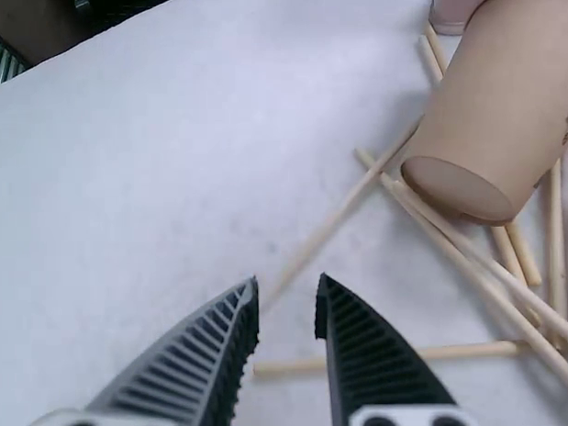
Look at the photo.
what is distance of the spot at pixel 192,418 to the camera Around 8.2 centimetres.
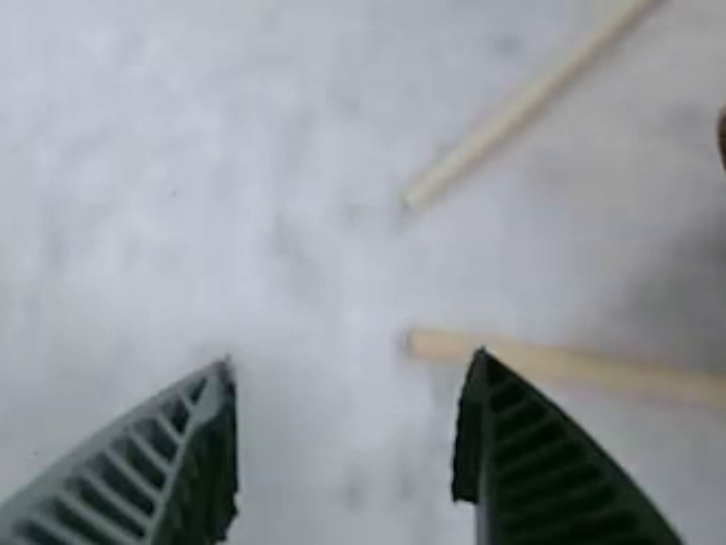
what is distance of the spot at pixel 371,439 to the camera Around 16.9 centimetres.
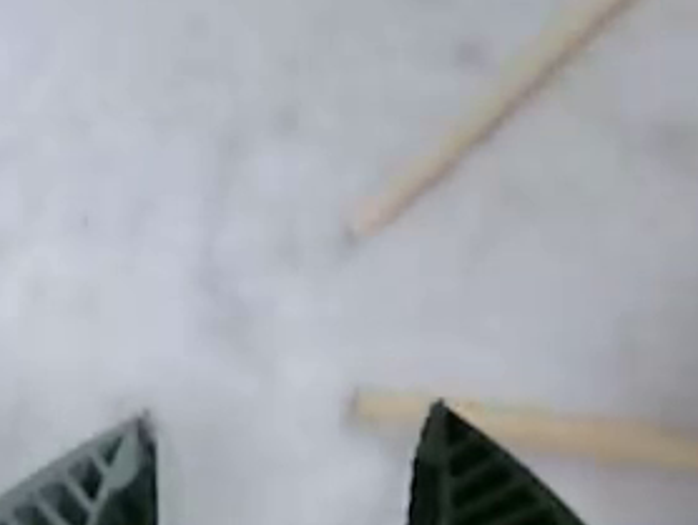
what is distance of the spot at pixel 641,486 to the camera Around 16.4 centimetres.
